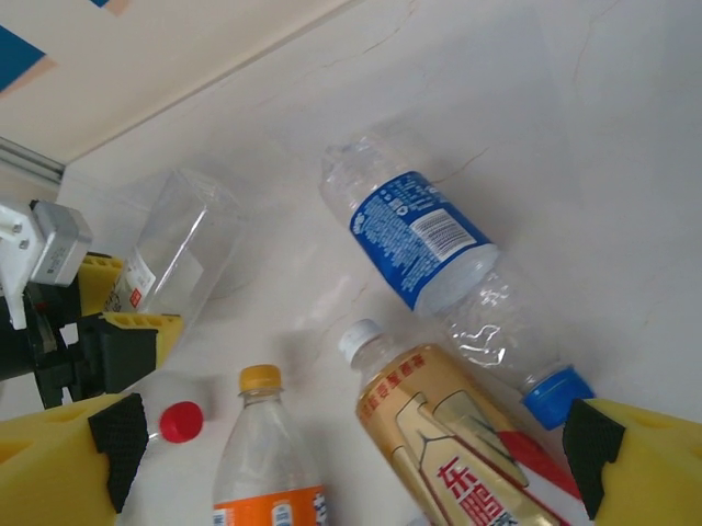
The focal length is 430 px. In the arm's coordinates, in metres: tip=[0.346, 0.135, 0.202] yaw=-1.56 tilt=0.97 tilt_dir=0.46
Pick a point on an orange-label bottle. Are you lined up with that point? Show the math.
Orange-label bottle: at (269, 472)
Spot straight below the gripper: (511, 425)
Gap right in the picture: about -0.146 m
Gap up in the picture: about -0.027 m
Picture right, in the arm's axes = (cos(yaw), sin(yaw)) = (cos(-1.56), sin(-1.56)) = (0.011, -1.000)
Picture up, in the arm's axes = (-sin(yaw), cos(yaw)) = (1.000, 0.011)
Move = gap right * picture right + gap up * picture up = -0.146 * (0.011, -1.000) + (-0.027) * (1.000, 0.011) = (-0.029, 0.146) m
New position = tip + move = (0.346, 0.135) + (-0.029, 0.146) = (0.317, 0.281) m
Length of the move = sqrt((-0.029)^2 + 0.146^2) = 0.149 m
Lined up (within 0.02 m)? 0.149 >= 0.02, so no
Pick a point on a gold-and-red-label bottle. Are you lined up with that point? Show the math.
Gold-and-red-label bottle: at (461, 449)
Spot straight below the gripper: (511, 425)
Gap right in the picture: about -0.021 m
Gap up in the picture: about -0.011 m
Picture right, in the arm's axes = (cos(yaw), sin(yaw)) = (cos(-1.56), sin(-1.56)) = (0.011, -1.000)
Picture up, in the arm's axes = (-sin(yaw), cos(yaw)) = (1.000, 0.011)
Move = gap right * picture right + gap up * picture up = -0.021 * (0.011, -1.000) + (-0.011) * (1.000, 0.011) = (-0.011, 0.021) m
New position = tip + move = (0.346, 0.135) + (-0.011, 0.021) = (0.335, 0.156) m
Length of the move = sqrt((-0.011)^2 + 0.021^2) = 0.024 m
Lined up (within 0.02 m)? 0.024 >= 0.02, so no
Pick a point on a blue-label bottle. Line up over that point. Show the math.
Blue-label bottle: at (422, 235)
Spot straight below the gripper: (511, 425)
Gap right in the picture: about -0.036 m
Gap up in the picture: about 0.105 m
Picture right, in the arm's axes = (cos(yaw), sin(yaw)) = (cos(-1.56), sin(-1.56)) = (0.011, -1.000)
Picture up, in the arm's axes = (-sin(yaw), cos(yaw)) = (1.000, 0.011)
Move = gap right * picture right + gap up * picture up = -0.036 * (0.011, -1.000) + 0.105 * (1.000, 0.011) = (0.105, 0.037) m
New position = tip + move = (0.346, 0.135) + (0.105, 0.037) = (0.451, 0.172) m
Length of the move = sqrt(0.105^2 + 0.037^2) = 0.111 m
Already lined up (within 0.02 m)? 0.111 >= 0.02, so no
